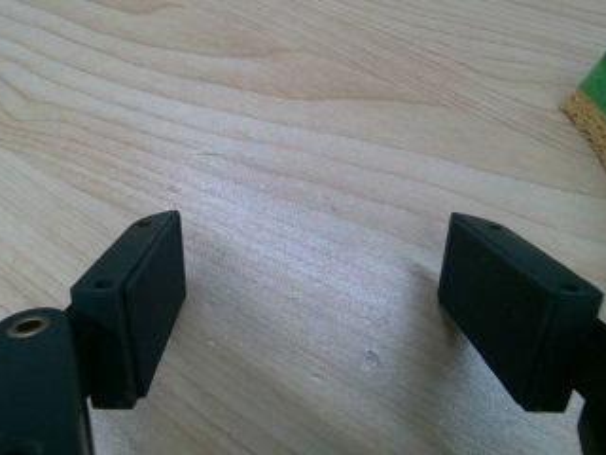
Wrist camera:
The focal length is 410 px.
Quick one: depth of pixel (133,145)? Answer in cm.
12.6 centimeters
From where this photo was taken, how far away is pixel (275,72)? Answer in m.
0.143 meters
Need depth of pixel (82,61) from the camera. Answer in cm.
14.2 centimeters
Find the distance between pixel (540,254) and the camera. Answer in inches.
2.9 inches
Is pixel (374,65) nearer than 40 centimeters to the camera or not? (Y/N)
Y
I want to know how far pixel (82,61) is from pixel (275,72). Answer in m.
0.069 meters
